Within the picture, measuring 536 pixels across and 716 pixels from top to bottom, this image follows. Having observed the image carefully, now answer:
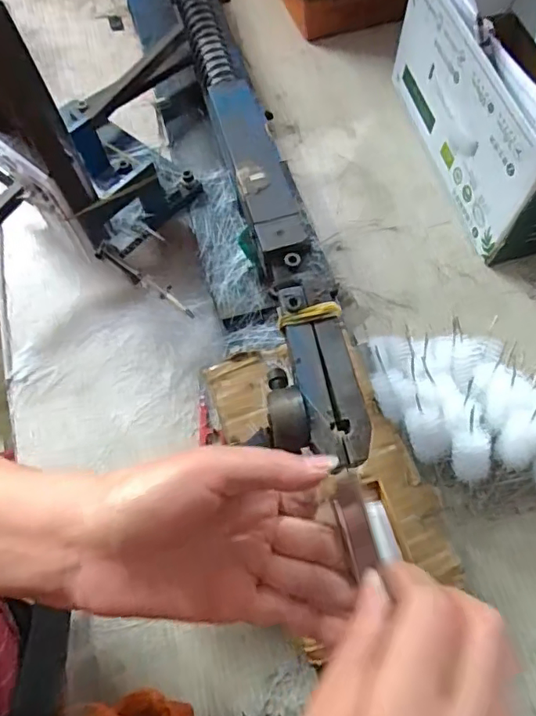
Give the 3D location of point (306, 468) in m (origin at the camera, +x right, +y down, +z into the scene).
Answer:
(0.019, 0.052, 0.251)

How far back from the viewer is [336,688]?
20.3 centimetres

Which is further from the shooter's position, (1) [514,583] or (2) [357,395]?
(1) [514,583]

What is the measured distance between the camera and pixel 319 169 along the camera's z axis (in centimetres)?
55.7

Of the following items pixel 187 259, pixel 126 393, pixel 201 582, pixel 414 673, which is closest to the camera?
pixel 414 673

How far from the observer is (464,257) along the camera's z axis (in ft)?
1.628

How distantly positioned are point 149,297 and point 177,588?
300 mm

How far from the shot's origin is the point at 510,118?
39.7cm

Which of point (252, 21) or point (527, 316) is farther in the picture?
point (252, 21)

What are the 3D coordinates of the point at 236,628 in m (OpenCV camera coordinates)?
(-0.021, 0.191, 0.382)

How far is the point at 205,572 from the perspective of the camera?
24.9cm

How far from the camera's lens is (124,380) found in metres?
0.463

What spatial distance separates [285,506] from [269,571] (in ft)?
0.107

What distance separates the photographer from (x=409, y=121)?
0.553 meters

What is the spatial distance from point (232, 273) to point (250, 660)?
0.944ft

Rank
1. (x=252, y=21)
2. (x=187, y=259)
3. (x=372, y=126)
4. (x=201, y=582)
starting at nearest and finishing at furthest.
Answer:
1. (x=201, y=582)
2. (x=187, y=259)
3. (x=372, y=126)
4. (x=252, y=21)

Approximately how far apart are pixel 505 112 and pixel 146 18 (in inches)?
21.44

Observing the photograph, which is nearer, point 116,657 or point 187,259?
point 116,657

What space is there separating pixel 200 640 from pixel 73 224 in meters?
0.311

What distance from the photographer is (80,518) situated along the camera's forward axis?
245 mm

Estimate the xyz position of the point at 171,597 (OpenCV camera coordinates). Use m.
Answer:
(-0.043, 0.109, 0.249)

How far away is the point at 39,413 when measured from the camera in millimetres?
453

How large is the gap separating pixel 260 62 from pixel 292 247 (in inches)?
16.54
